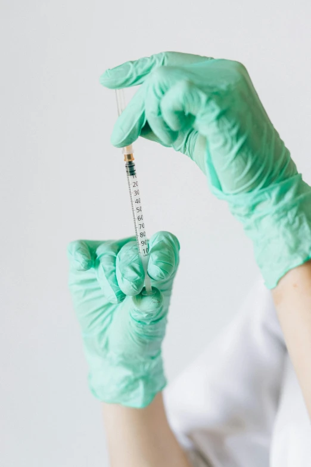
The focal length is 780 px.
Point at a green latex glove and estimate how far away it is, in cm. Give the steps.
Pixel: (123, 314)
Edge pixels: (120, 240), (126, 405)
Size in pixels = sqrt((126 - 120)^2 + (405 - 240)^2) = 165 px
Actual size: about 12.1 cm
Distance = focal length * actual size / size in pixels = 780 * 12.1 / 165 = 57.2 cm
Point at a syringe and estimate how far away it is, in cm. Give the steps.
Pixel: (135, 200)
Edge pixels: (119, 90), (149, 293)
Size in pixels = sqrt((149 - 119)^2 + (293 - 90)^2) = 205 px
Actual size: about 13.6 cm
Distance = focal length * actual size / size in pixels = 780 * 13.6 / 205 = 51.7 cm
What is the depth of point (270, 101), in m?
0.754
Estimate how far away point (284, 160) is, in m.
0.473
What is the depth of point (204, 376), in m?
0.638
